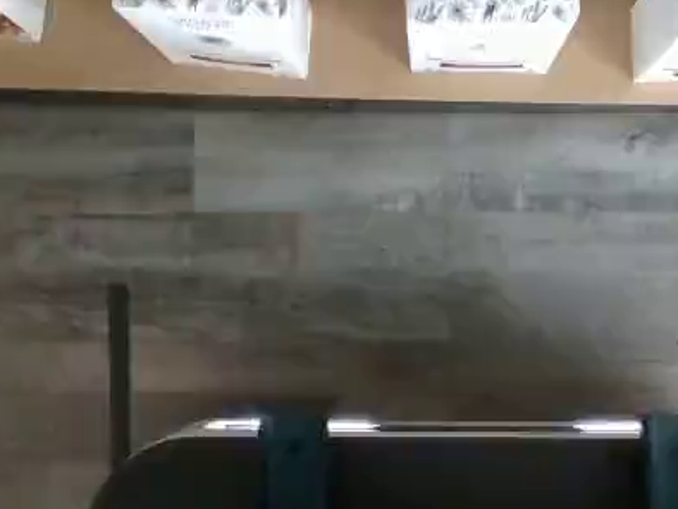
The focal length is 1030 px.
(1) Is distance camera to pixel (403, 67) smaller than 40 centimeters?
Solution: no
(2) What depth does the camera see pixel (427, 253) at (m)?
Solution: Somewhere near 0.980 meters.
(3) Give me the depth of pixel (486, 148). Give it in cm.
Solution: 97.9 centimeters from the camera.
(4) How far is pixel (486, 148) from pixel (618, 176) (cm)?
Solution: Close to 12.7 centimeters.
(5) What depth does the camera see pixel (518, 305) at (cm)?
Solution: Around 97.0 centimeters.
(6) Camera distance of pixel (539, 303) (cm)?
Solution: Approximately 96.8 centimeters.
